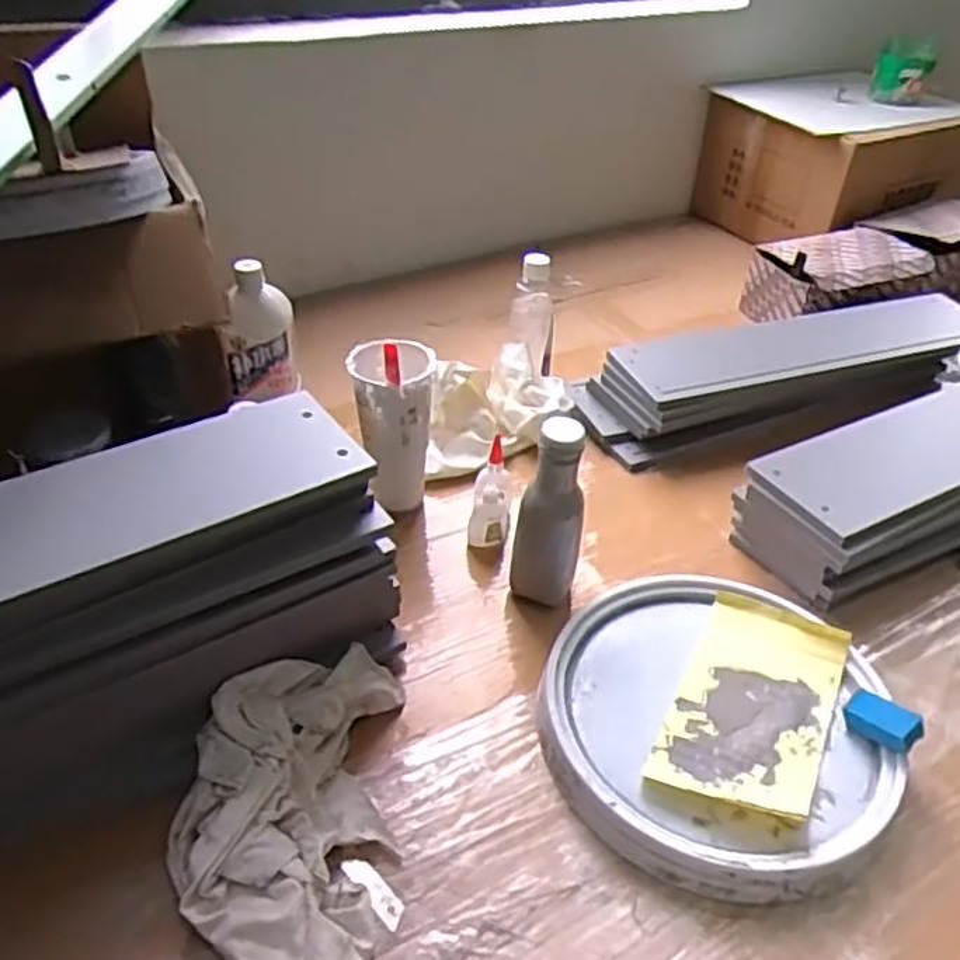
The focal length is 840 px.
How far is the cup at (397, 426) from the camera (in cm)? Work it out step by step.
Edges: (380, 340), (417, 509)
Actual size ≈ 17.5 cm
Apparent size = √((417 − 380)² + (509 − 340)²) = 173 px
Depth = focal length × actual size / apparent size = 840 × 17.5 / 173 = 85.0 cm
